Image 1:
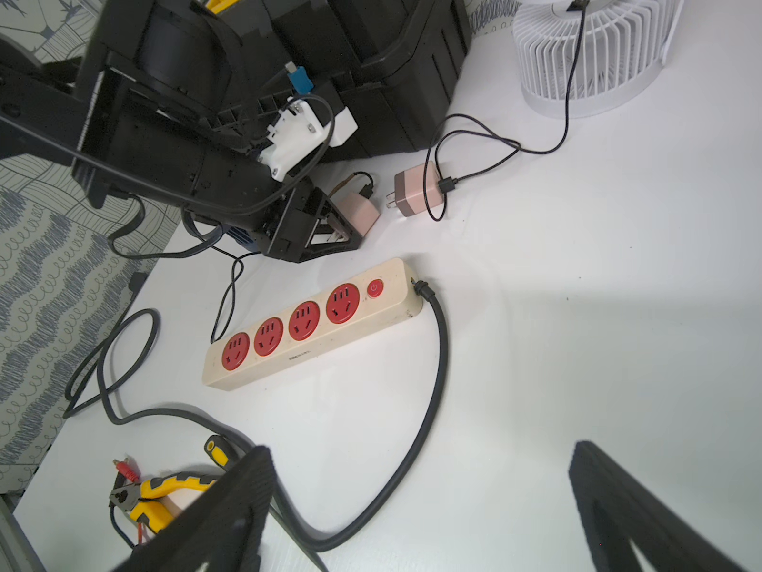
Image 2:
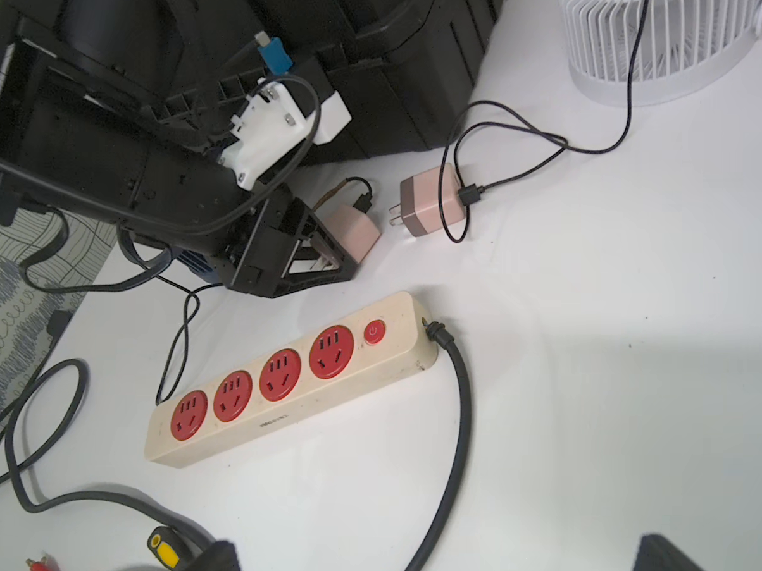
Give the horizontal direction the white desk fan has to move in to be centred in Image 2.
Left.

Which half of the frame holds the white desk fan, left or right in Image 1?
Right.

